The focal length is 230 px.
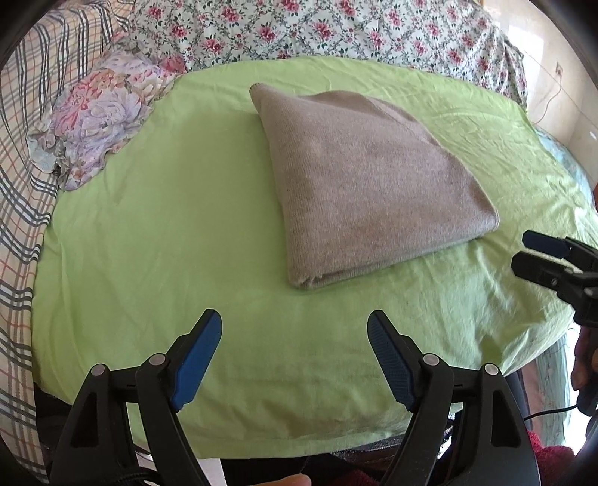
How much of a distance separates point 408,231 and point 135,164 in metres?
0.414

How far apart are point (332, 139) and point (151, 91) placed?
0.530 meters

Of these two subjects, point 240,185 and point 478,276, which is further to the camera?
point 240,185

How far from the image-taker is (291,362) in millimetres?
153

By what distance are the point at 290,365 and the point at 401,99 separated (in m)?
0.551

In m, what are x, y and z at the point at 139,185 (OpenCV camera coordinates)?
(-0.236, -0.098, 0.279)

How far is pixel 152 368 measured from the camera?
62 millimetres

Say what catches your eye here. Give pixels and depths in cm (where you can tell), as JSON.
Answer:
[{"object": "bed sheet", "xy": [168, 243], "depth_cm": 22.0}, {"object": "folded sweater", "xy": [359, 187], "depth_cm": 19.3}, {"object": "pillow", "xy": [101, 119]}]

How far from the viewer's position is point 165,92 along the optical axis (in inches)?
16.44

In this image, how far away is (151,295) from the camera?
18.0cm

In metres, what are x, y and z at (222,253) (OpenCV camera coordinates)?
(-0.070, 0.003, 0.210)

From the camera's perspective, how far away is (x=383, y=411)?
13.2 cm

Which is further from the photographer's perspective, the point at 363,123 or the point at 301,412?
the point at 363,123

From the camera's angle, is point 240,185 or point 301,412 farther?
point 240,185

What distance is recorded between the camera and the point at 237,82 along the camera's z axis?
42.0 cm

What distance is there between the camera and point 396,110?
11.62 inches

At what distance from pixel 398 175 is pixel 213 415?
0.264 m

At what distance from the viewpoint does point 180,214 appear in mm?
244
